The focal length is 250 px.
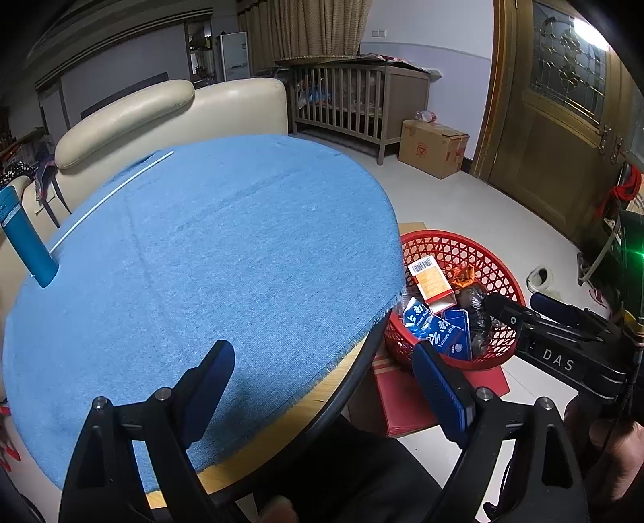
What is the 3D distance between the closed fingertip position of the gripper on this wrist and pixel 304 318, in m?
0.09

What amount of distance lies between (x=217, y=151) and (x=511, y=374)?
1255 mm

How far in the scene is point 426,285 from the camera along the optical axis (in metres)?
0.35

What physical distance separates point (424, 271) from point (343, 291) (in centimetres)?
18.9

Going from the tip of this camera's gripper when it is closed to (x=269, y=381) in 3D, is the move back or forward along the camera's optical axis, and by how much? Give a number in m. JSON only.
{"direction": "forward", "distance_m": 0.048}

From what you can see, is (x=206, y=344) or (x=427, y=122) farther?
(x=427, y=122)

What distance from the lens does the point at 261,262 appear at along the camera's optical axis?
265 mm

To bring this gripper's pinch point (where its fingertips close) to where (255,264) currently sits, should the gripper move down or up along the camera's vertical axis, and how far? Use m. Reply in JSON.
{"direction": "up", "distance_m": 0.048}

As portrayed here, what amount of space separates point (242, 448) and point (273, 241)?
0.722 feet

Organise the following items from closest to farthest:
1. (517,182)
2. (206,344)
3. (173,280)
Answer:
(206,344) → (173,280) → (517,182)

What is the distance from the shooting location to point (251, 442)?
0.478 feet

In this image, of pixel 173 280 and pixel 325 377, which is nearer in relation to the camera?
pixel 325 377

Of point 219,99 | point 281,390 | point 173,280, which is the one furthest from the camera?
point 219,99

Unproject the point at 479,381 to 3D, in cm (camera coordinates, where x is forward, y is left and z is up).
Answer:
(33.0, -26.7, -17.8)

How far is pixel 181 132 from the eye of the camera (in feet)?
2.02

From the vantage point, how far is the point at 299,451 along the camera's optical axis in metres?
0.14

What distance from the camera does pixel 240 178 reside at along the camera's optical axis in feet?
1.34

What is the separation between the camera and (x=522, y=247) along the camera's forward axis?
1195 mm

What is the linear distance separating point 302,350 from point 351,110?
2.10 meters

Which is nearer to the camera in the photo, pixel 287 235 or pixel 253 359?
pixel 253 359

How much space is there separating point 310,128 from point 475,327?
9.095ft

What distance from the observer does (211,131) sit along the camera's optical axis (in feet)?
2.22

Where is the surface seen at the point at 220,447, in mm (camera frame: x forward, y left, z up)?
(140, 75, -127)

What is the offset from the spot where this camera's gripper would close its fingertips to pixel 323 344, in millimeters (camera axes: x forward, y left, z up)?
(70, -2, -22)

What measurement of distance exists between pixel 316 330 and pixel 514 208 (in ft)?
6.90

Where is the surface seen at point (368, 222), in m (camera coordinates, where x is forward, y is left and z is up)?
(0.309, -0.061, 0.069)

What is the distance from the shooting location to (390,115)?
4.995 ft
